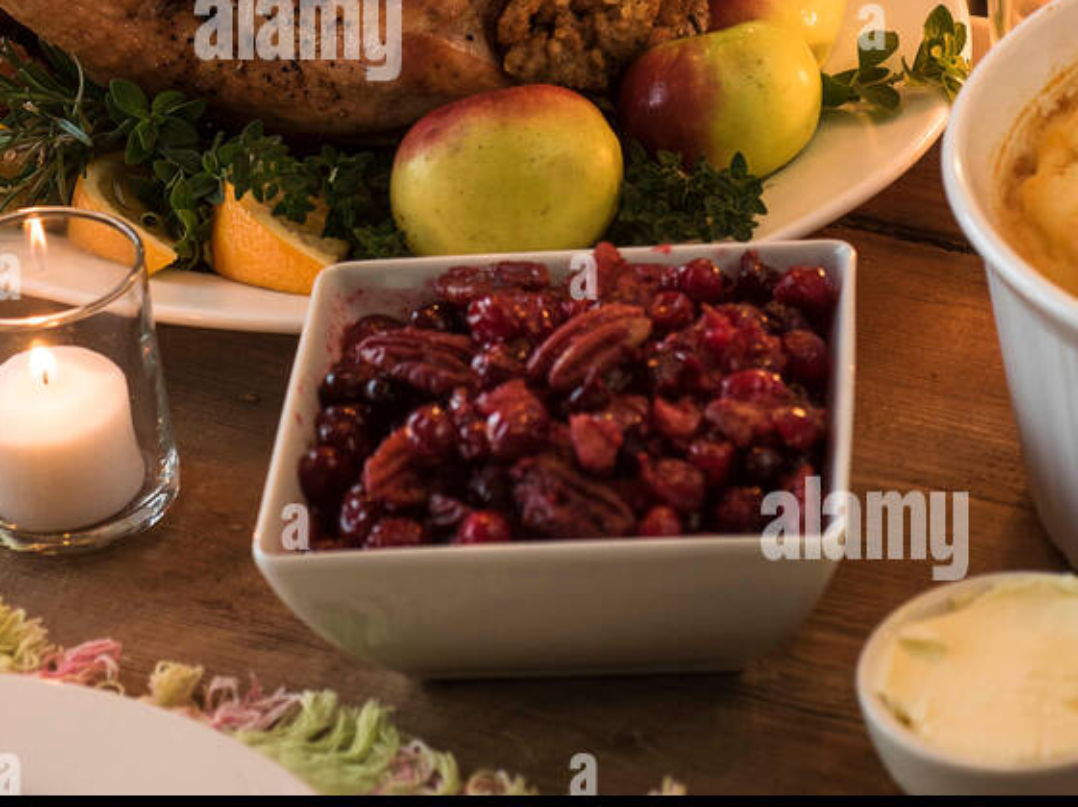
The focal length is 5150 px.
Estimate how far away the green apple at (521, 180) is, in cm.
126.4
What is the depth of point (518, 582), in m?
1.141
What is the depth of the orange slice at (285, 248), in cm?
127.1
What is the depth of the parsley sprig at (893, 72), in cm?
130.1
